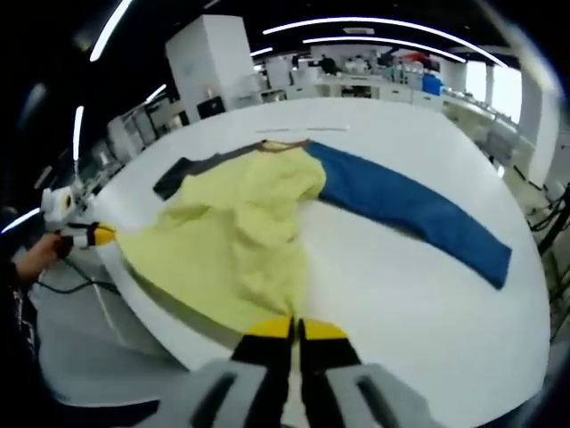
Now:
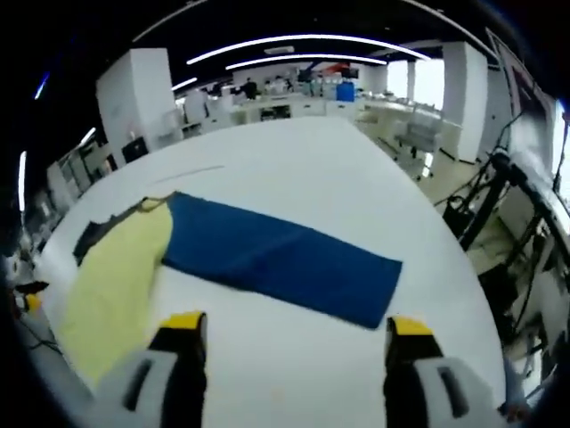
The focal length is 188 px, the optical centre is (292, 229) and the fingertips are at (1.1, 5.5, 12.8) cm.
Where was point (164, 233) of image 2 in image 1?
[312, 172]
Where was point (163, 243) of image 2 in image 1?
[315, 181]
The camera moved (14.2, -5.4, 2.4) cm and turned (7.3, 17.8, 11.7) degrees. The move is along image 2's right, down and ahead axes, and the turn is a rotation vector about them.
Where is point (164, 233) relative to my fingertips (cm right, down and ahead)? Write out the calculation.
In image 1: (312, 172)
Lens distortion: too large to triangulate
Estimated depth ≈ 26.2 cm
Right of the camera ≈ -21.5 cm
Down from the camera ≈ 0.6 cm
Offset = (right, down, depth) - fingertips = (-21.5, 0.6, 26.2) - (1.1, 5.5, 12.8) = (-22.6, -4.9, 13.4) cm
Between the fingers? no
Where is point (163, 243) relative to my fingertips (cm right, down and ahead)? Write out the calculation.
In image 1: (315, 181)
Lens distortion: too large to triangulate
Estimated depth ≈ 24.1 cm
Right of the camera ≈ -20.0 cm
Down from the camera ≈ 2.2 cm
Offset = (right, down, depth) - fingertips = (-20.0, 2.2, 24.1) - (1.1, 5.5, 12.8) = (-21.1, -3.3, 11.3) cm
Between the fingers? no
